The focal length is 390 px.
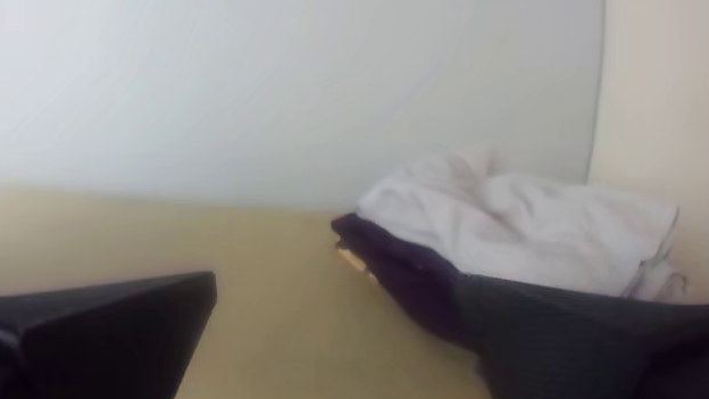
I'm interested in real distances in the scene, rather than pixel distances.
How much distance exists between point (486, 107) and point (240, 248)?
0.532 metres

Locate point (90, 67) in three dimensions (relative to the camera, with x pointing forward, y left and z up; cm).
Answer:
(62.6, 53.4, 26.3)

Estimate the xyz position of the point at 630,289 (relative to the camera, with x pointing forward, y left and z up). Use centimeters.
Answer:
(22.3, -19.7, -6.6)

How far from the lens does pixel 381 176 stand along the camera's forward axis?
29.79 inches

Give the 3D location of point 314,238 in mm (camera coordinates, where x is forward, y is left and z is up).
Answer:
(490, 51, -49)

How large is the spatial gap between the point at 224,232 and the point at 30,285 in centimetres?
25.9

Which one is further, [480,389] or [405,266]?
[405,266]

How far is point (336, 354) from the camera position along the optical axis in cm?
29.3

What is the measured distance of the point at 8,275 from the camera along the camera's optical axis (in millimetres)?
303

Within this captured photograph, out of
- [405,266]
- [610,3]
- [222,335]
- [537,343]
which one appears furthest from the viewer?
[610,3]

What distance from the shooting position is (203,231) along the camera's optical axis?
480 mm

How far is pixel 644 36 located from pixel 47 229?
1085 millimetres

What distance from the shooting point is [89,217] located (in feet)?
1.556

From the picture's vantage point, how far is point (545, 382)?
69mm

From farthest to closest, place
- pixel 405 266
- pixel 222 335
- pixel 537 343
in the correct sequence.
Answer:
1. pixel 405 266
2. pixel 222 335
3. pixel 537 343

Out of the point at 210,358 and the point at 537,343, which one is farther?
the point at 210,358

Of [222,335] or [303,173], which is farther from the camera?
[303,173]

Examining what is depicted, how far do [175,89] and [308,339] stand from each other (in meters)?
0.570

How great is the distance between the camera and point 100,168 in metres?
0.710

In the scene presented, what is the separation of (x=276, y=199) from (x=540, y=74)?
58.9 centimetres

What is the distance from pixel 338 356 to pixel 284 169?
19.62 inches

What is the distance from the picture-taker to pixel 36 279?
313 millimetres

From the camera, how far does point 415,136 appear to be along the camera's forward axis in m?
0.731
